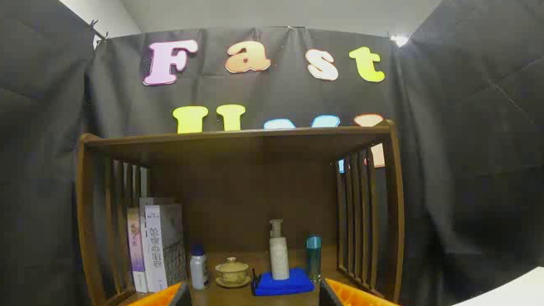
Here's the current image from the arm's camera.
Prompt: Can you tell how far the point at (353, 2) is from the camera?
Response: ~93 in

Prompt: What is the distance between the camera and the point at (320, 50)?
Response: ~56 in

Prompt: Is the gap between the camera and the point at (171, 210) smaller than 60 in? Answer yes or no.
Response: yes

